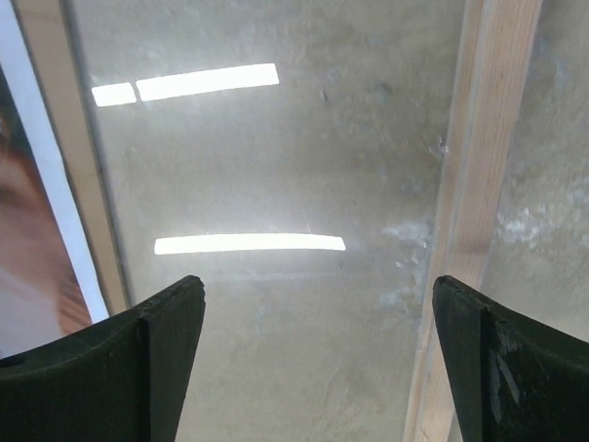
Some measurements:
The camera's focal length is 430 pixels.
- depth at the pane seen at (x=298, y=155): 182 mm.
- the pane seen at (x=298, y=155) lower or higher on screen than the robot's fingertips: Higher.
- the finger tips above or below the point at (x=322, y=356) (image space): Above.
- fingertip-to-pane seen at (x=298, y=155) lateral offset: 9 mm left.
